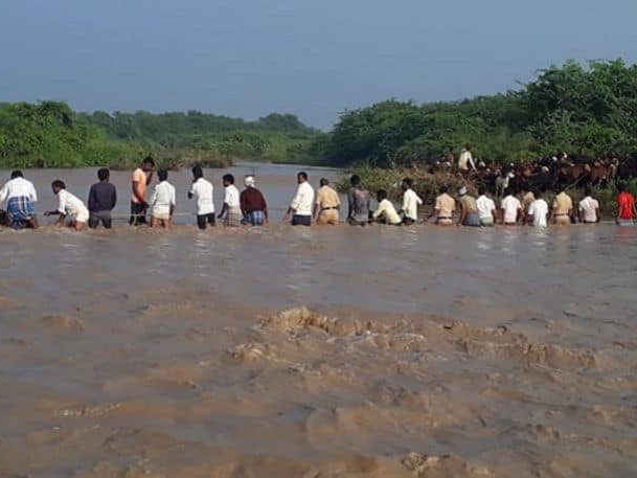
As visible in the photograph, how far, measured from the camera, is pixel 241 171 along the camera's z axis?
156 feet

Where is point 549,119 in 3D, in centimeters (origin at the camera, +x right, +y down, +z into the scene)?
(793, -409, 3290)

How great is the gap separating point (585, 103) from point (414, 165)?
849cm

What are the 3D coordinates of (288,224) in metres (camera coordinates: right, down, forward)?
(-0.54, -0.26, 16.91)

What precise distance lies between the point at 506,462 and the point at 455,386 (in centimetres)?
119

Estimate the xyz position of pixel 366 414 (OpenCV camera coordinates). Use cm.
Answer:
(24, 87, 471)

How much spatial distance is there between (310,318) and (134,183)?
30.6 feet

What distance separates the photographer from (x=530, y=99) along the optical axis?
35.7m

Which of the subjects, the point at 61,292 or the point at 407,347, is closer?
the point at 407,347

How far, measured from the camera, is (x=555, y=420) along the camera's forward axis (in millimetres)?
4798

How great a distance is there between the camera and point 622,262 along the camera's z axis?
12.2 m

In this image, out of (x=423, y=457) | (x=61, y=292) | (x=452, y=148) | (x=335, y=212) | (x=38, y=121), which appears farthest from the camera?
(x=38, y=121)

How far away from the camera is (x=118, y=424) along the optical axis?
14.7 feet

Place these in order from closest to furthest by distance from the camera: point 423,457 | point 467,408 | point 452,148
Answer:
point 423,457, point 467,408, point 452,148

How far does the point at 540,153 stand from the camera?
1174 inches

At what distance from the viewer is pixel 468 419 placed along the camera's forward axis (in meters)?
4.77

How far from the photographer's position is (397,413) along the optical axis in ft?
15.7

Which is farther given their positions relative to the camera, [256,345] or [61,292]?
[61,292]

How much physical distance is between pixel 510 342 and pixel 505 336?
22 cm

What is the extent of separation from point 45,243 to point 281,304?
5.47 metres

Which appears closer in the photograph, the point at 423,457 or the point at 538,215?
the point at 423,457

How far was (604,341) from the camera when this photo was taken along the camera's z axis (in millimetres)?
6785

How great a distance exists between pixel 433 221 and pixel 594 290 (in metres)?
9.08
